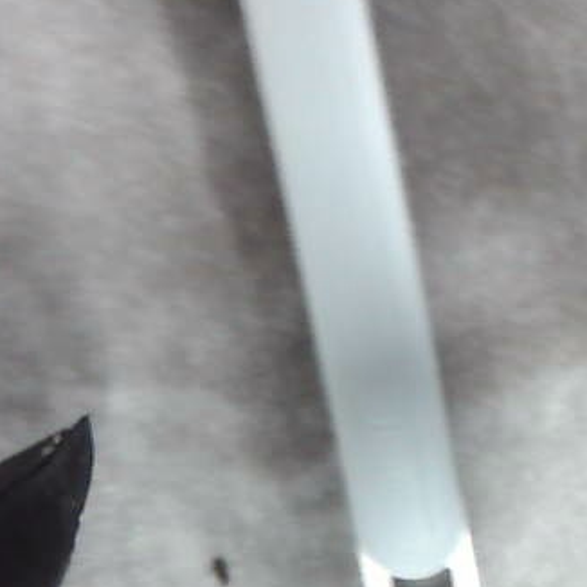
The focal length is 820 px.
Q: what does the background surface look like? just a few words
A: mottled grey surface
Q: Project the fingertip-to-spot at [332, 225] vector onto the approach axis: how long is it? Tell me briefly.
A: Still 0.010 m.
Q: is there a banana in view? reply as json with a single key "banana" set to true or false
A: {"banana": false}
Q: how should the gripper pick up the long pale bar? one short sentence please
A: line the jaws up across its narrow width and close them gently.
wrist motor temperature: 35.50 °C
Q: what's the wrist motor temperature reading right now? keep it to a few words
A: 35.50 °c
